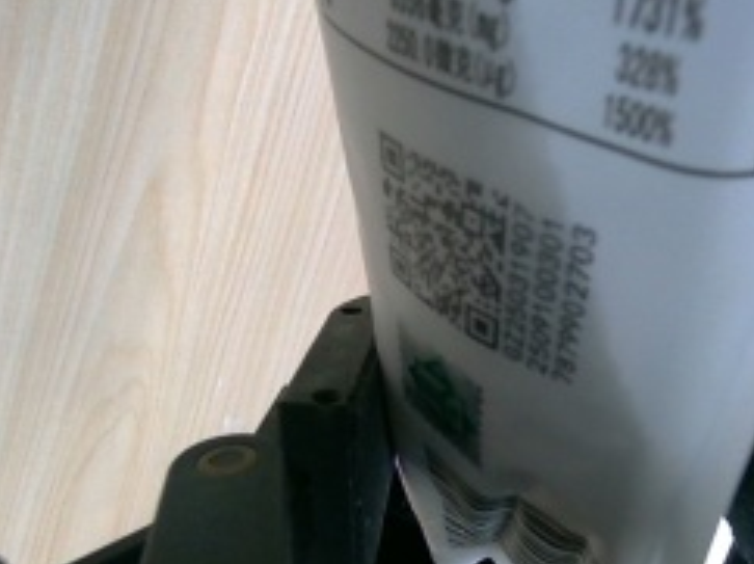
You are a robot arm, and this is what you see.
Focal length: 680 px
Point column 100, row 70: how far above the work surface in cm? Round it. Its height is 0 centimetres.
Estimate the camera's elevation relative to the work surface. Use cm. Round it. It's 15 centimetres up.
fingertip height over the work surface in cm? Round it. The tips are 14 centimetres up.
